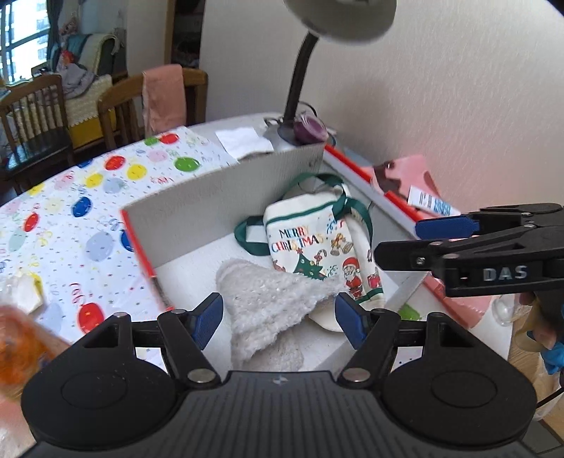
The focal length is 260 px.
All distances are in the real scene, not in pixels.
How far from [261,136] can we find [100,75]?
158.8cm

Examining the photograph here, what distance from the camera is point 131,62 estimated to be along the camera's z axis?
4.351 ft

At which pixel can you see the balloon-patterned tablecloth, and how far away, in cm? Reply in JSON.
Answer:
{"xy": [71, 211], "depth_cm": 31.9}

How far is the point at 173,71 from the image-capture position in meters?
0.757

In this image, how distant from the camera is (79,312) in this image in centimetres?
23.1

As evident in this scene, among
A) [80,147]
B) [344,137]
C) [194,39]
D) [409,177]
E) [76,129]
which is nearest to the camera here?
[409,177]

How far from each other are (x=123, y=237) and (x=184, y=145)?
0.800 ft

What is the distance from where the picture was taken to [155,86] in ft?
2.460

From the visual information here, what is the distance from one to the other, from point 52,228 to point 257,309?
347mm

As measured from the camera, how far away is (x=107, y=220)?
325 millimetres

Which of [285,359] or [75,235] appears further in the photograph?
[75,235]

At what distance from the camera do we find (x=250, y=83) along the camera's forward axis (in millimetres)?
751

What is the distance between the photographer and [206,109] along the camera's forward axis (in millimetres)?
969

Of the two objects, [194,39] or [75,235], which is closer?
[75,235]

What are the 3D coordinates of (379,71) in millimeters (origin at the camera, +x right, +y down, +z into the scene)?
(224, -367, 480)

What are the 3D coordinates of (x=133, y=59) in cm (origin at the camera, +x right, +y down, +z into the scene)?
(-100.9, -121.3, 131.9)

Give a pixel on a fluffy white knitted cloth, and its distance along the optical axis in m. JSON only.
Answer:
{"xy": [268, 303], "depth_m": 0.213}

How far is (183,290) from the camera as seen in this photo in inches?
11.06

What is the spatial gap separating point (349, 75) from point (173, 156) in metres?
0.442
